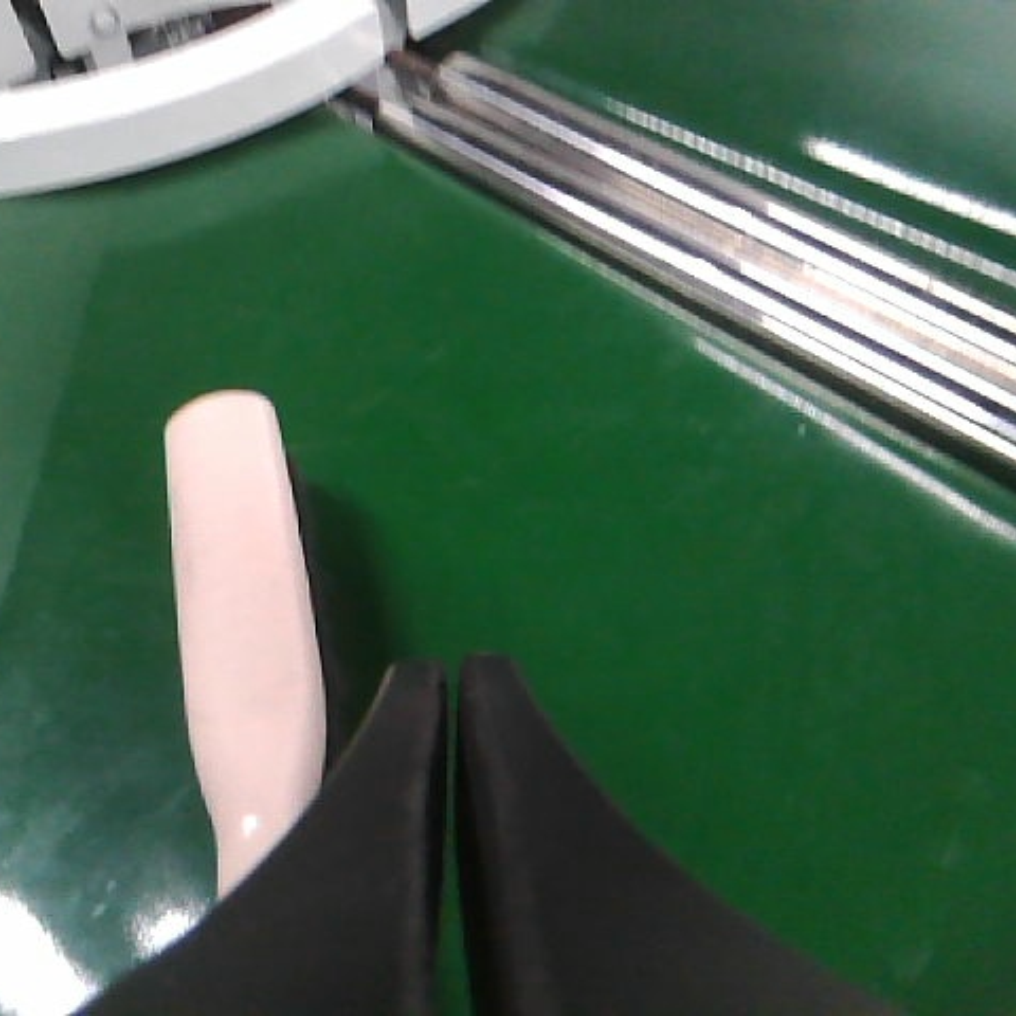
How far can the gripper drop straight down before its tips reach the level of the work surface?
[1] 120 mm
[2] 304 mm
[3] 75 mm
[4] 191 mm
4
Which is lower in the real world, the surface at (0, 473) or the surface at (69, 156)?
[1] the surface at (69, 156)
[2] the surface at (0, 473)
2
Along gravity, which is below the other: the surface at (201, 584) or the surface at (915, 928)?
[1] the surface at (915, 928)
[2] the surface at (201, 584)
1
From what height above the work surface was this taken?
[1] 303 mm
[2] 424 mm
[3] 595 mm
1
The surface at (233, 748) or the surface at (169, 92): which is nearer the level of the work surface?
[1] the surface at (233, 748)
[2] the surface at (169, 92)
2
